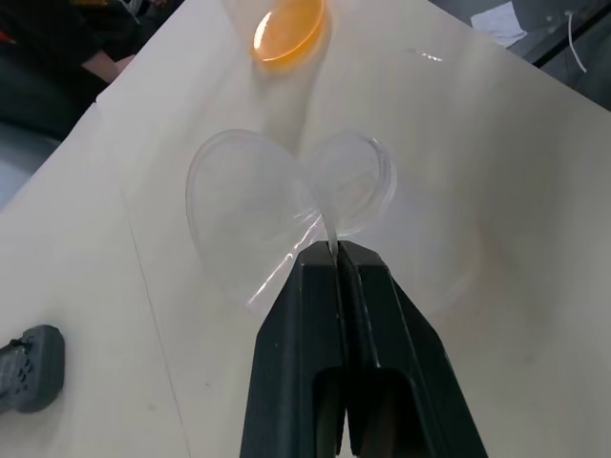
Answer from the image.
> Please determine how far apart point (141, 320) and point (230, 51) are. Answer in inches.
14.0
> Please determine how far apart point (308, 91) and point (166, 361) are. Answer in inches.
11.9
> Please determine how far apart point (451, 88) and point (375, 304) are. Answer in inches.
11.4
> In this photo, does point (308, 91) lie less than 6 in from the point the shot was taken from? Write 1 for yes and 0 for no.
0
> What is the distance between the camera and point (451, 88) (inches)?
11.9
